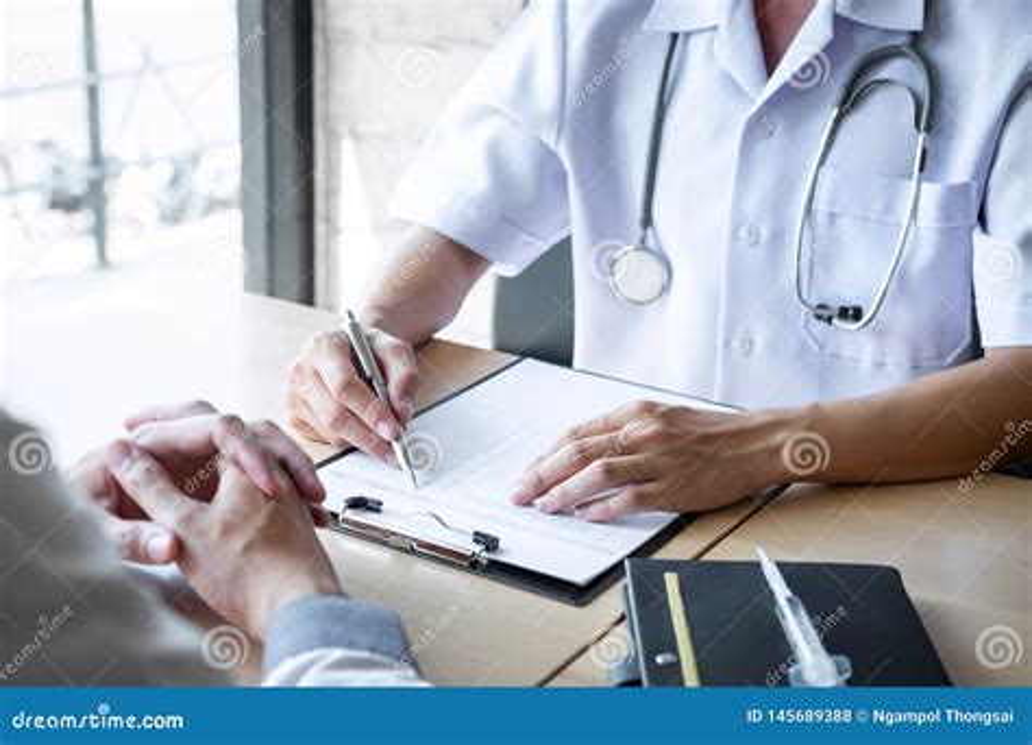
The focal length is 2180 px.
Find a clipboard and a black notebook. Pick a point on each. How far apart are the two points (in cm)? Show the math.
Clipboard: pixel (473, 541), depth ≈ 141.5 cm
Black notebook: pixel (756, 630), depth ≈ 130.2 cm
Difference in the image plane ≈ 17.7 cm
Depth difference = 141.5 − 130.2 = 11.3 cm
Distance = √(difference in the image plane² + depth difference²) = √(17.7² + 11.3²) = 21.0 cm
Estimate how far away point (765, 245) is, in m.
1.805
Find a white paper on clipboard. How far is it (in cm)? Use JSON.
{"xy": [495, 465], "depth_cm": 153.1}
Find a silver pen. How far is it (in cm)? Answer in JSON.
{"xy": [377, 388], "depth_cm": 159.1}
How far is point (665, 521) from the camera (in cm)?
147.2
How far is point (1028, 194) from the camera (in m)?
1.704
